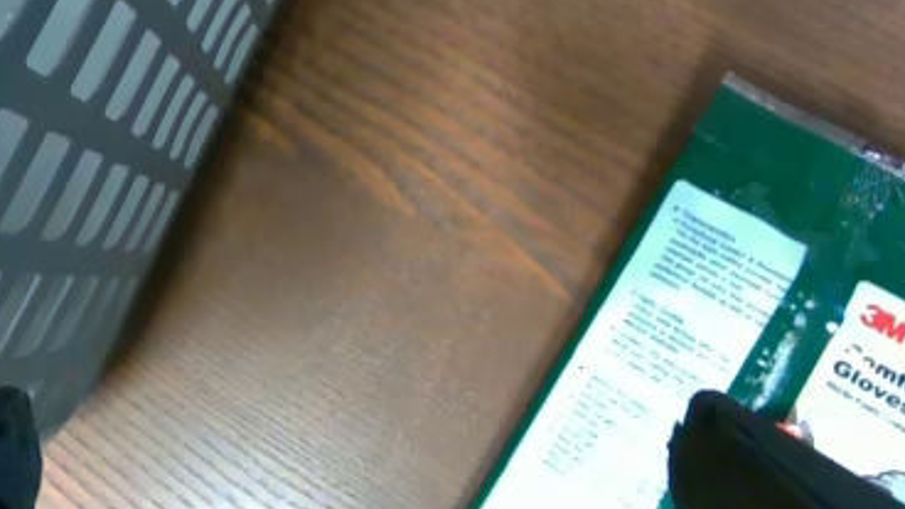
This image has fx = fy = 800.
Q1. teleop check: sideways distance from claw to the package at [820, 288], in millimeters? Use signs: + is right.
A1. +168

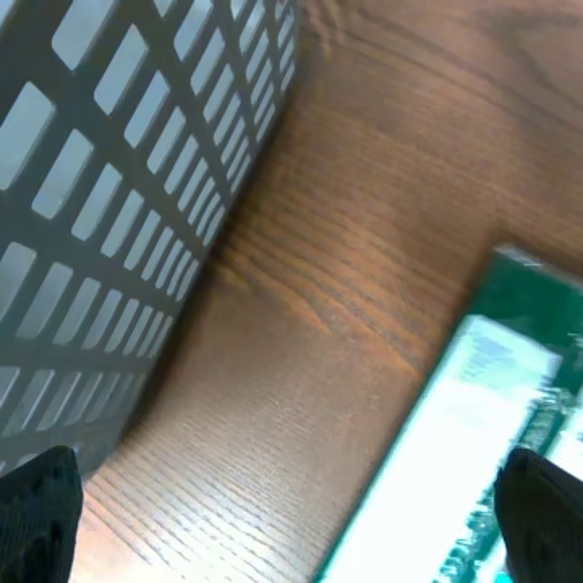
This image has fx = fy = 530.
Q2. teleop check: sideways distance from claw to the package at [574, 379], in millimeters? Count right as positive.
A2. +162

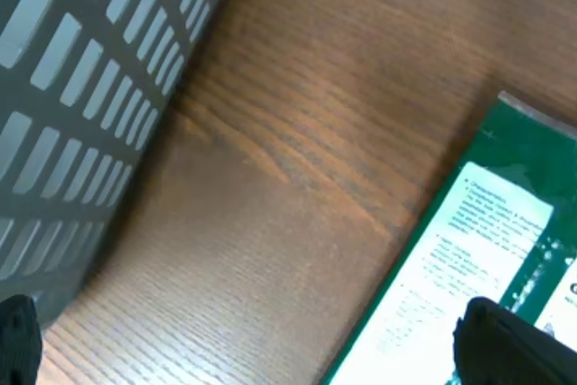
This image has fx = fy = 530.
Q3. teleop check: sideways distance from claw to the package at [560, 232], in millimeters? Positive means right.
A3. +170

